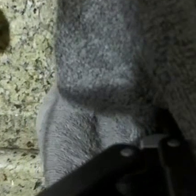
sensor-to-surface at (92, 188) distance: 102 mm.
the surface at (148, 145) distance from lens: 128 mm.
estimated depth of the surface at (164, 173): 101 mm.
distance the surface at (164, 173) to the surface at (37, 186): 363 mm.
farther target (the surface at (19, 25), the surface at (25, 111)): The surface at (25, 111).
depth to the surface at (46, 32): 451 mm.
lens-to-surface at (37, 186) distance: 439 mm.
